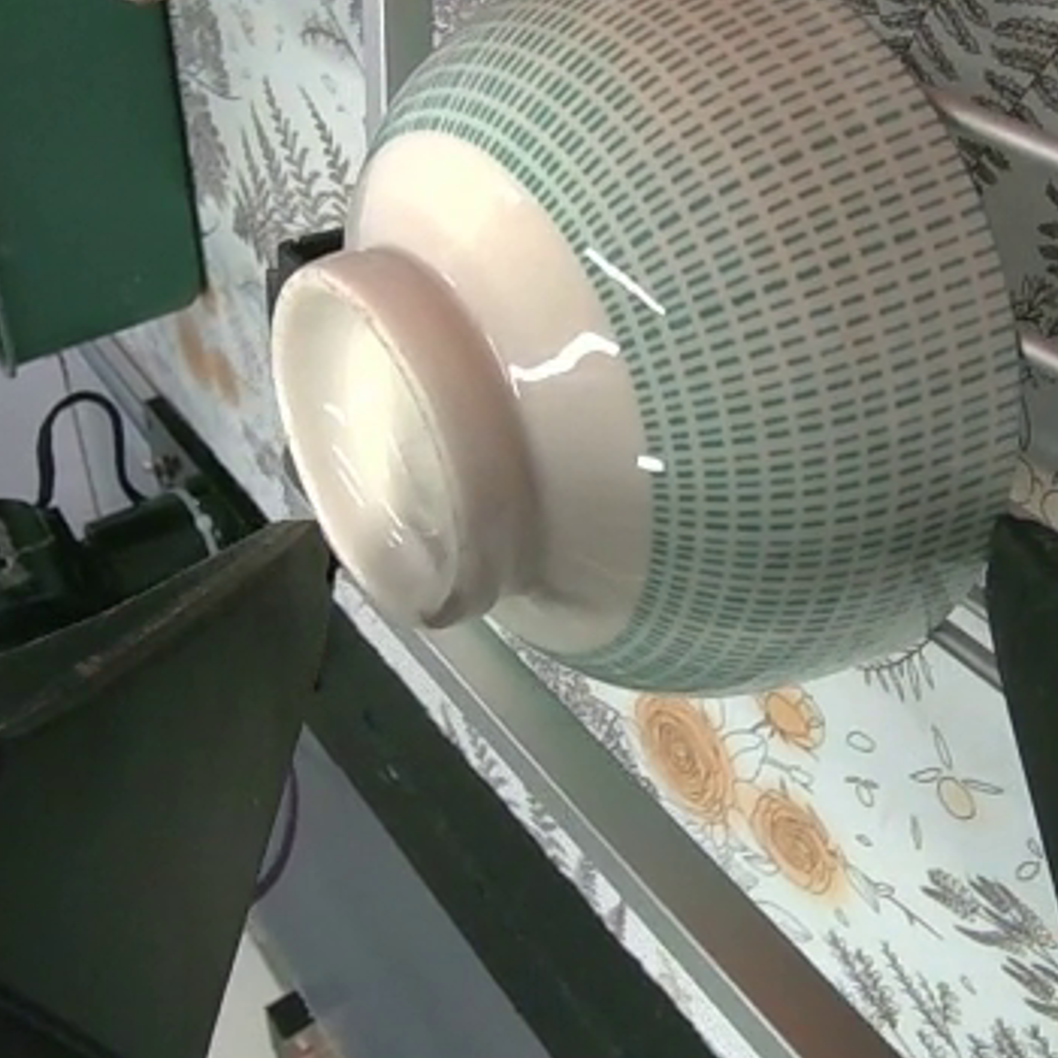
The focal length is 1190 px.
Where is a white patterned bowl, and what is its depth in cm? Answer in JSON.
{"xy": [645, 376], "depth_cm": 12.6}
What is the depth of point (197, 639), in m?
0.107
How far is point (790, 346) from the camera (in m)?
0.126
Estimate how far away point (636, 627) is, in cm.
14.1
